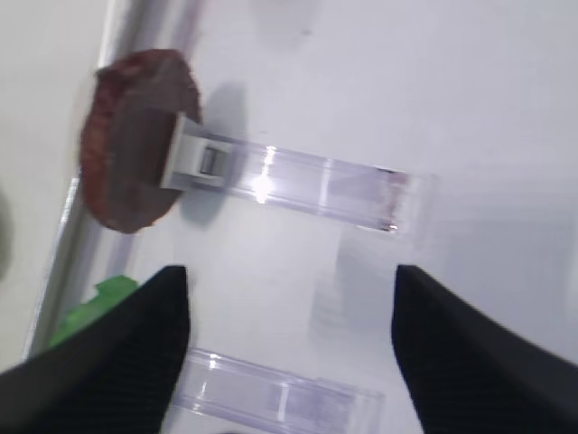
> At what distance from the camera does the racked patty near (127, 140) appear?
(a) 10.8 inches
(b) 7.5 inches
b
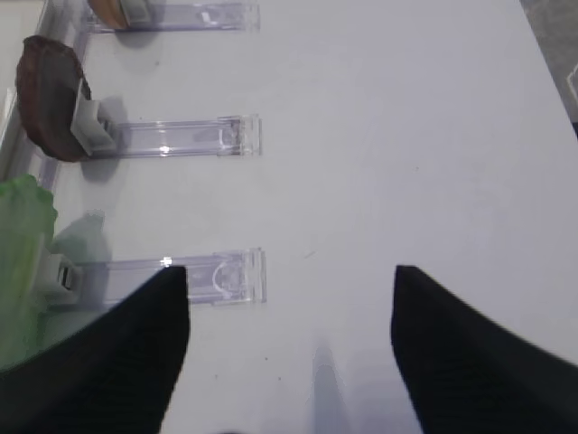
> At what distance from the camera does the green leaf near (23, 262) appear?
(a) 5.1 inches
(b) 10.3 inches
b
